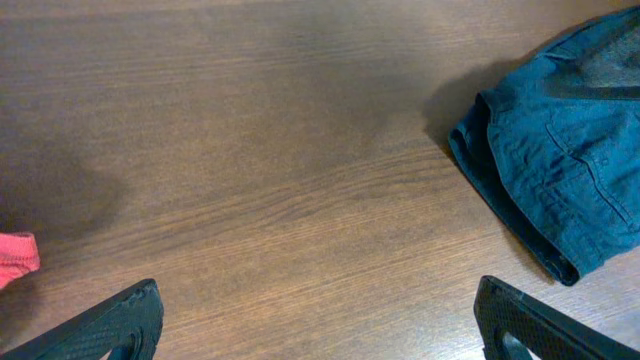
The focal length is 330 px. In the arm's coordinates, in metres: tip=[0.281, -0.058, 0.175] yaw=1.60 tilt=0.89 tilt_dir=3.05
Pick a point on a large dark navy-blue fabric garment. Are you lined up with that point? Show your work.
Large dark navy-blue fabric garment: pixel (545, 138)
Where the gripper would land if lowered straight down: (283, 315)
Error right in the image ~ 0.277 m
Error up in the image ~ 0.184 m
Image right, in the arm's axes = (cos(yaw), sin(yaw)) = (cos(1.60), sin(1.60)) = (-0.029, 1.000)
Image up, in the arm's axes = (-sin(yaw), cos(yaw)) = (-1.000, -0.029)
Move = error right * image right + error up * image up = 0.277 * (-0.029, 1.000) + 0.184 * (-1.000, -0.029) = (-0.192, 0.272) m
Goal = tip + move = (0.281, -0.058) + (-0.192, 0.272) = (0.089, 0.214) m
Length of the move = sqrt((-0.192)**2 + 0.272**2) = 0.333 m
Lined up (within 0.02 m)? 0.333 >= 0.02, so no
